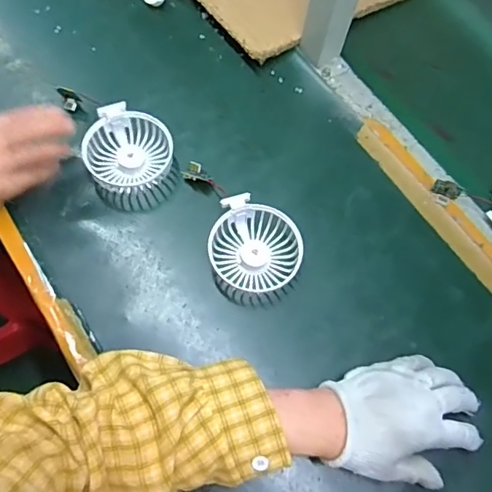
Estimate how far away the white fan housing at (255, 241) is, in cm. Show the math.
Edges: (246, 193), (246, 301)
True span ≈ 10.8 cm
Span in pixels = 301 − 193 = 108 px
Focal length ≈ 490 px
Depth = focal length × true span / span in pixels = 490 × 10.8 / 108 = 49.0 cm
